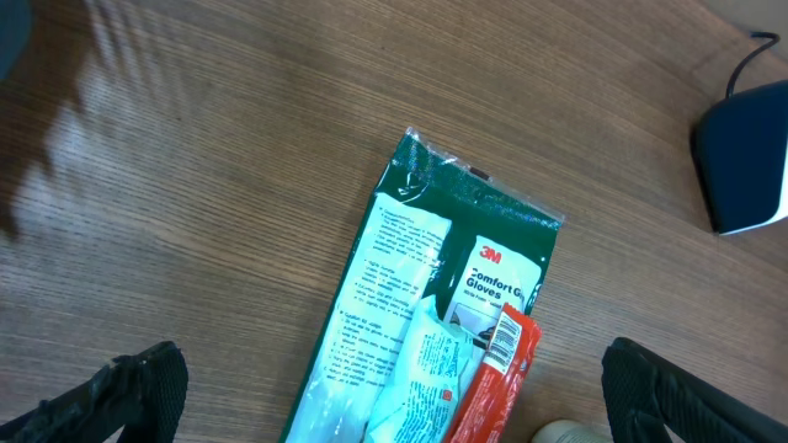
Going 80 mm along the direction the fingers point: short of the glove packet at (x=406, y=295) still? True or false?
true

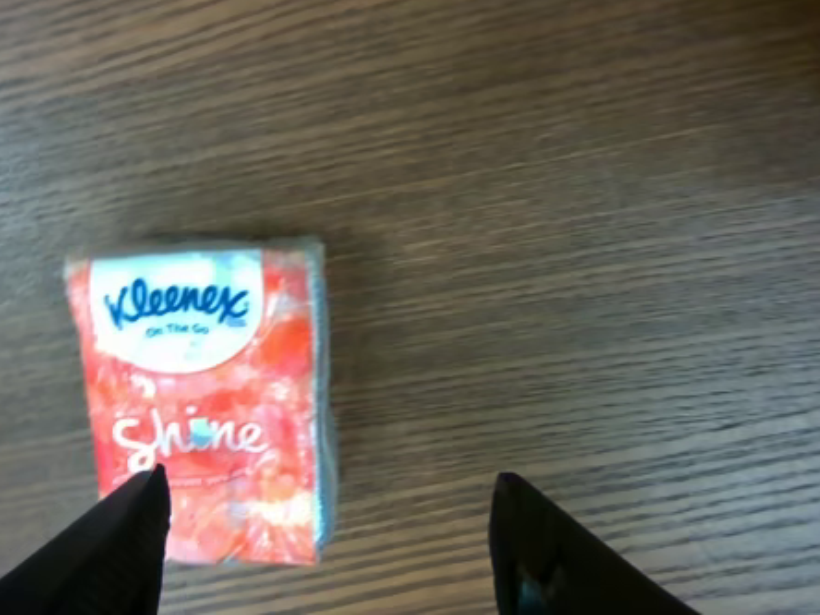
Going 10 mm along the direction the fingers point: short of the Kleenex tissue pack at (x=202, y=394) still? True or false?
true

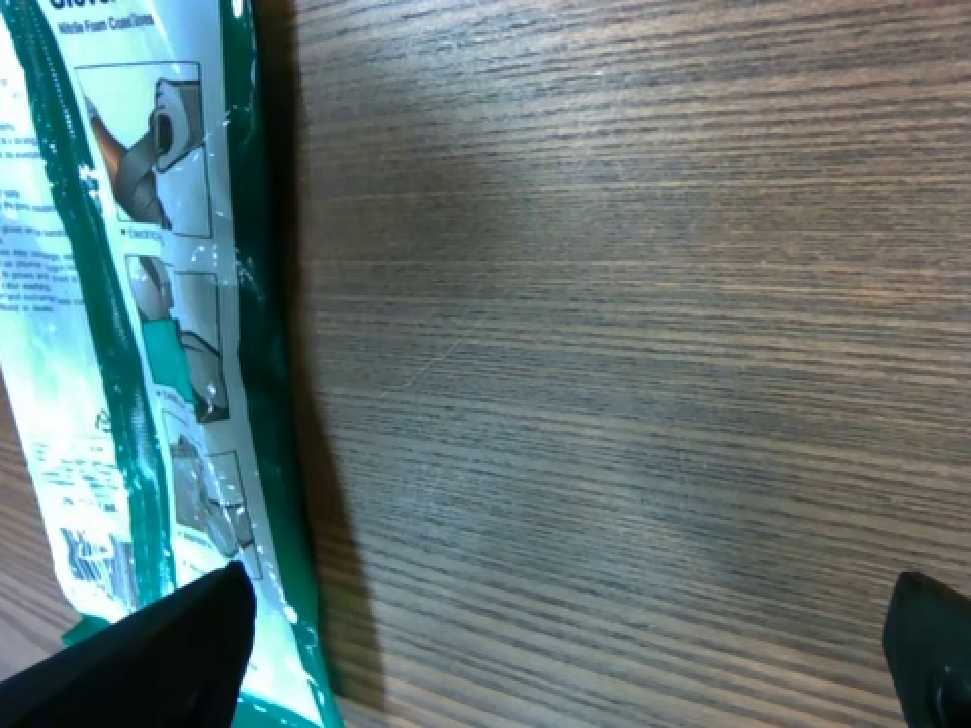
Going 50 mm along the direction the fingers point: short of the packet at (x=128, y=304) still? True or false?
true

